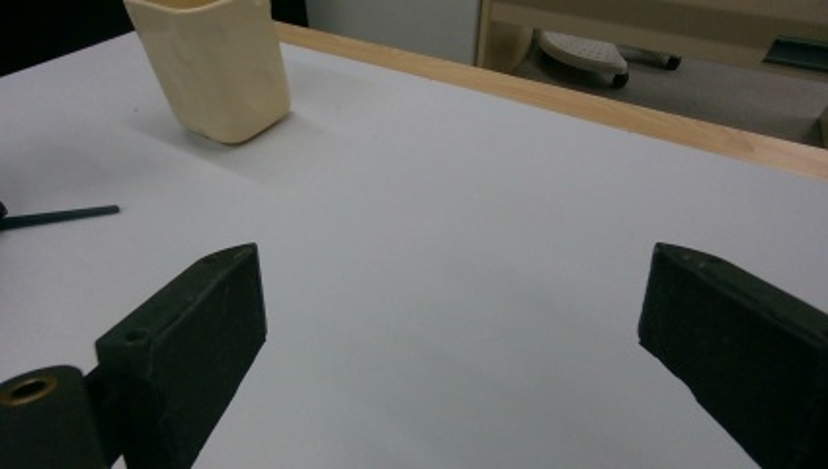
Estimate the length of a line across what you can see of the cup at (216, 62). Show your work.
Physical span ≈ 9.9 cm
Edge pixels: (157, 77), (280, 47)
Span in the image = √((280 − 157)² + (77 − 47)²) = 127 px
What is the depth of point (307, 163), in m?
0.338
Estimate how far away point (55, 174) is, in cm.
33.0
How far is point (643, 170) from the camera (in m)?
0.329
